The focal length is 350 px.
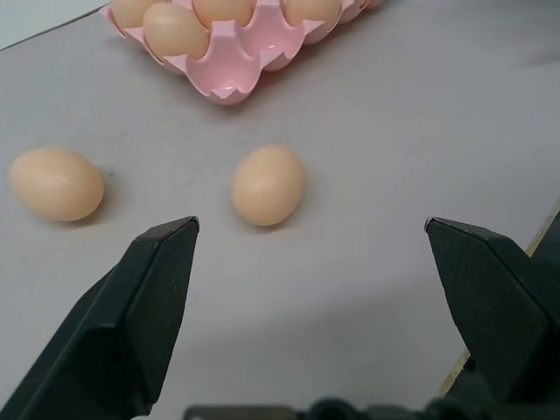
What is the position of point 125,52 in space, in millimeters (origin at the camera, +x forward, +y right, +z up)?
(277, -126, 130)

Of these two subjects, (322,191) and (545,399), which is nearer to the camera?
(545,399)

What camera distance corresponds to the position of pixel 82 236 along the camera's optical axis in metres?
0.19

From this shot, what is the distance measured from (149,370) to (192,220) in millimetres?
45

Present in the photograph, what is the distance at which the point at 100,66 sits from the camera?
0.881ft

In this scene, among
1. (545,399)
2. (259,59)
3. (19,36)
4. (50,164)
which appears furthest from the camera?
(19,36)

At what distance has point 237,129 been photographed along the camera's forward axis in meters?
0.24

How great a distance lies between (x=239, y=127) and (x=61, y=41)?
18.5 cm

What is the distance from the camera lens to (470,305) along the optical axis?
8.1 cm

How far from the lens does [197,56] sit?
23.4cm

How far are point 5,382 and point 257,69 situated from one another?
0.732 ft

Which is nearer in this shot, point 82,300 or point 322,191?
point 82,300

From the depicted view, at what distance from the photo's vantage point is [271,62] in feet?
0.77

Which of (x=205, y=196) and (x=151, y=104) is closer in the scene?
(x=205, y=196)

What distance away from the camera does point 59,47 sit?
28.2 cm

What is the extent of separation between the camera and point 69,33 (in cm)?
29.1

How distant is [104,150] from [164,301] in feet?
0.61

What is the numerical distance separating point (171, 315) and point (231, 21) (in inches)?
8.72

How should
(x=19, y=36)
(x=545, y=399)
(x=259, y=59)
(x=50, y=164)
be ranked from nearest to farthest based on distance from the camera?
(x=545, y=399), (x=50, y=164), (x=259, y=59), (x=19, y=36)

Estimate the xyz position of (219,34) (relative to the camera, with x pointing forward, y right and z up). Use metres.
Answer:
(0.233, -0.042, 0.121)

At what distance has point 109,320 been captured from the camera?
0.191ft

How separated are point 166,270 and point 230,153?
158 millimetres

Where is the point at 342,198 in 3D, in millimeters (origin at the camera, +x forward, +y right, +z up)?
(208, 37, 8)
